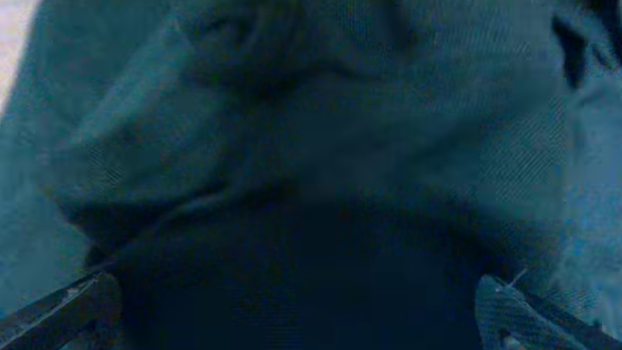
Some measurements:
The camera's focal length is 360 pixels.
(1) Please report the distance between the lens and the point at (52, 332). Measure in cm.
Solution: 6.6
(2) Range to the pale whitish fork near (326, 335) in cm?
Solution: can't see any pale whitish fork
